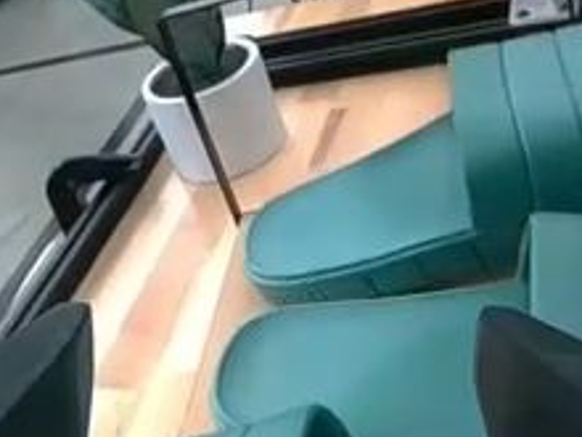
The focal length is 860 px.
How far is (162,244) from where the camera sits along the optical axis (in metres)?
0.61

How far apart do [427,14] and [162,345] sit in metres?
0.39

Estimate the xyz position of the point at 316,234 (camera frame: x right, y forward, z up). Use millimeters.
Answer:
(12, 468, -8)

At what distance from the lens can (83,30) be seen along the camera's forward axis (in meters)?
3.62

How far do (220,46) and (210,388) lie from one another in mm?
275

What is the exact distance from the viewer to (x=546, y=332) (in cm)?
9.9

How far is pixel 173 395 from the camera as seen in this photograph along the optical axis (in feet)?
1.60

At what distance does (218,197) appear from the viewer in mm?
639

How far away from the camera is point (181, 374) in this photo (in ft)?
1.64

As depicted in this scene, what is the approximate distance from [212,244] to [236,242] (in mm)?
18

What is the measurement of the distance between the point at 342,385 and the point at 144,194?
312mm

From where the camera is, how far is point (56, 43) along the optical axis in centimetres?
357.2

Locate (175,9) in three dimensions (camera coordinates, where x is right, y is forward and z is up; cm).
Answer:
(-7.5, 54.4, 13.4)

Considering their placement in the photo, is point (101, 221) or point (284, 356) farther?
point (101, 221)

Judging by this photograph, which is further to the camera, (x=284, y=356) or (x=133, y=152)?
(x=133, y=152)

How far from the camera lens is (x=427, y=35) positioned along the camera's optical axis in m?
0.71

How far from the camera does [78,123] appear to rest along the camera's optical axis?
2.91 meters

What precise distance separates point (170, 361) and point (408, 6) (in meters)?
0.43

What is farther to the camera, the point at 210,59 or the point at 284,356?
the point at 210,59

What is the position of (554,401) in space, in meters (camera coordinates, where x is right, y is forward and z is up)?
(0.026, 0.089, -0.018)

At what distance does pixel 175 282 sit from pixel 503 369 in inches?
19.07
